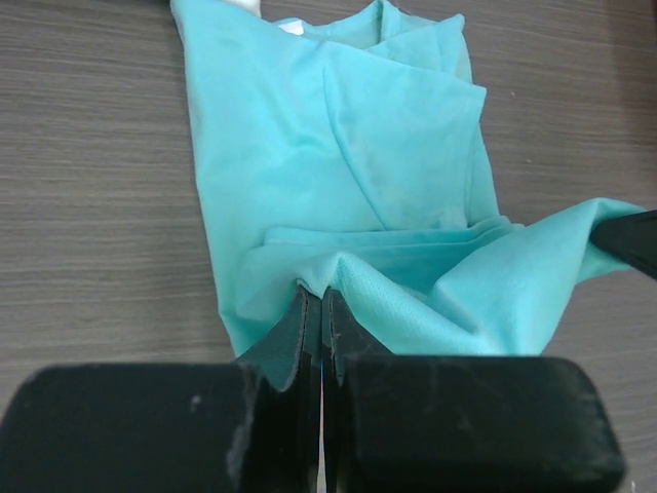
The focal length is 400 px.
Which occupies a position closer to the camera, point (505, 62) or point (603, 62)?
point (505, 62)

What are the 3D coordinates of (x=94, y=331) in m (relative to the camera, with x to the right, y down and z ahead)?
(-0.145, 0.051, 0.246)

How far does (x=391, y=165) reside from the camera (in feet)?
1.015

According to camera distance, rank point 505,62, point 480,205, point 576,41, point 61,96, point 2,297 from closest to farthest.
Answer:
point 2,297 → point 61,96 → point 480,205 → point 505,62 → point 576,41

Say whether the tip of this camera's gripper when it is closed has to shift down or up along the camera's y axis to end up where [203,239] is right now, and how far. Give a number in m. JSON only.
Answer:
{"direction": "up", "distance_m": 0.024}

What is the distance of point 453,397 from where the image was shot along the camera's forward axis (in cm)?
3.2

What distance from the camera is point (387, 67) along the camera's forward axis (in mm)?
314

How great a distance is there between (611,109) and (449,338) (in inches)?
14.38

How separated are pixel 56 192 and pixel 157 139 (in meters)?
0.071

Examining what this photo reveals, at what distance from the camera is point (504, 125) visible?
13.88 inches

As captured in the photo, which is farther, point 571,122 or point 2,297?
point 571,122

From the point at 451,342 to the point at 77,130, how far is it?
10.41 inches

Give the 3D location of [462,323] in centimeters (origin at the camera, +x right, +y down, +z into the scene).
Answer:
(5.7, 3.2, 17.4)

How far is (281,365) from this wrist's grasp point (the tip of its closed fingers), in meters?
0.073

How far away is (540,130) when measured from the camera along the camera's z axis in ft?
1.187

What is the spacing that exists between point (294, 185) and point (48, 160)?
159 mm

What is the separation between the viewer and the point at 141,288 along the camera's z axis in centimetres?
25.7

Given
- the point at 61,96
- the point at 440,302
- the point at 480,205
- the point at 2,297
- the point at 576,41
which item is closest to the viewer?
the point at 440,302

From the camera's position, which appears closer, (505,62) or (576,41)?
(505,62)

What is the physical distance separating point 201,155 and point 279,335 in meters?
0.209

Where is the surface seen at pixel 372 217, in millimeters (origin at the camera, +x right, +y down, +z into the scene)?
(31, -23, 298)

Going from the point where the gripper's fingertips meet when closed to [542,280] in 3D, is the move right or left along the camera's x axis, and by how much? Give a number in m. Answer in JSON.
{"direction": "right", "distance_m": 0.101}

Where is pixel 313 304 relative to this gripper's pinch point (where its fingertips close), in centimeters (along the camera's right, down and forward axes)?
(-0.1, -0.2, -2.9)

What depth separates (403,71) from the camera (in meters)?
0.316

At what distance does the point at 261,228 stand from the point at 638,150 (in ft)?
1.228

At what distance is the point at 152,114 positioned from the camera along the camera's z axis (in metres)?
0.277

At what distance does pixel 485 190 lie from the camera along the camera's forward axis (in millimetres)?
326
